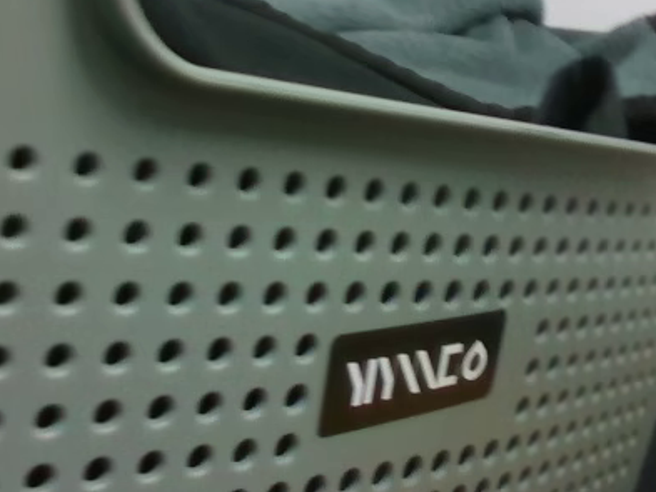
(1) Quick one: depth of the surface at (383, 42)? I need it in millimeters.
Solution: 300 mm
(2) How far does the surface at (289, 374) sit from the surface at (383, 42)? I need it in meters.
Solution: 0.140 m
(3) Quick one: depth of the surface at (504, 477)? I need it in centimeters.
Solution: 26.4 cm
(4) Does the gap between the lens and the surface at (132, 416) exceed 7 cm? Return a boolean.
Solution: true
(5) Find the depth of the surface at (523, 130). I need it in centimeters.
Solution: 20.7 cm
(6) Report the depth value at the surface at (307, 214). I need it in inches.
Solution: 7.2 in
